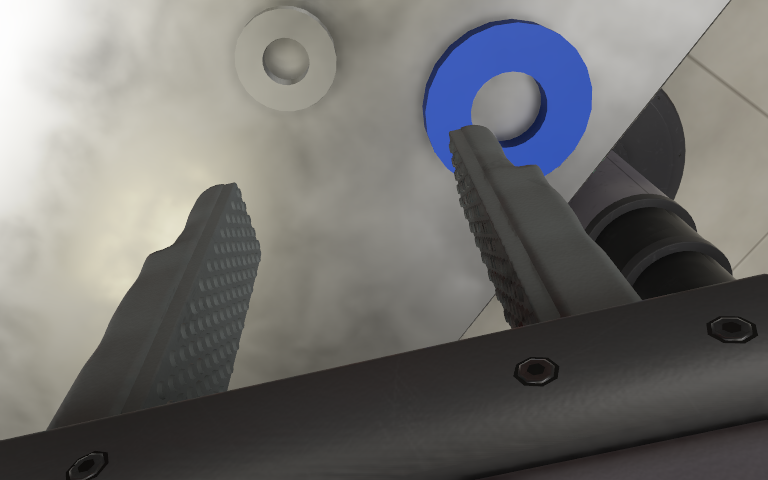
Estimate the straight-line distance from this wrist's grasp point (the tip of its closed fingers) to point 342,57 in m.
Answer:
0.207

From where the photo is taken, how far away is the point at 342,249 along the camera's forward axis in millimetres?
428

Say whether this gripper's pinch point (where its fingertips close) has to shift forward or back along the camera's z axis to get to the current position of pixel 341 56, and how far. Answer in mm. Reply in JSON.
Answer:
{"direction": "forward", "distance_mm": 185}

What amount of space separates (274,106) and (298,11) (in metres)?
0.054

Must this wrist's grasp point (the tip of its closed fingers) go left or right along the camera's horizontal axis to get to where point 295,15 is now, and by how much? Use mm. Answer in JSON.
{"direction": "left", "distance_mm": 38}

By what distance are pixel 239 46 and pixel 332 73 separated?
0.052m

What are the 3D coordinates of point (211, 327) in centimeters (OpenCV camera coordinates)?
(-3.6, 1.8, 13.5)

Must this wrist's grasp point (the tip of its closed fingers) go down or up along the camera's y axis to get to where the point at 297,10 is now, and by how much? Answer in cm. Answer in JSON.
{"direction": "up", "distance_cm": 11.0}

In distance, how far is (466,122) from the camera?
0.381 metres

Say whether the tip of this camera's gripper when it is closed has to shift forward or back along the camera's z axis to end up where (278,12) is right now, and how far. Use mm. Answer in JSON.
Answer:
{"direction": "forward", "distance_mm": 159}

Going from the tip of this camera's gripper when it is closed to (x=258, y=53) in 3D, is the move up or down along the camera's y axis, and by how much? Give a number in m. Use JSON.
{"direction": "up", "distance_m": 0.089}

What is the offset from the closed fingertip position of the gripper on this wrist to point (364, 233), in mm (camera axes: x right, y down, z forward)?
(-4, 9, 238)

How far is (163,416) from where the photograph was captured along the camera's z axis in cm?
7.6

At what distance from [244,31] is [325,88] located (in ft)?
0.173

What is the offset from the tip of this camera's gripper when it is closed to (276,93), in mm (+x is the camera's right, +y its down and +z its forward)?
(-51, -70, 179)

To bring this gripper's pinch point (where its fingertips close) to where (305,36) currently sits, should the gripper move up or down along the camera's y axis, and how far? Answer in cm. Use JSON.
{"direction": "up", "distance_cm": 9.8}

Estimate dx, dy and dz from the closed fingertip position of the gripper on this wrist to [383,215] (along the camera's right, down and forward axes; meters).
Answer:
(0.009, -0.003, 0.234)

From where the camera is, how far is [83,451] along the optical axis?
7.4 centimetres

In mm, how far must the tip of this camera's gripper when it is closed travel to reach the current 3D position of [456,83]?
206

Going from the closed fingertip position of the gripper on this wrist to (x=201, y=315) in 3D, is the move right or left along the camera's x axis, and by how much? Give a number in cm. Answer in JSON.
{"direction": "left", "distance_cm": 2.8}
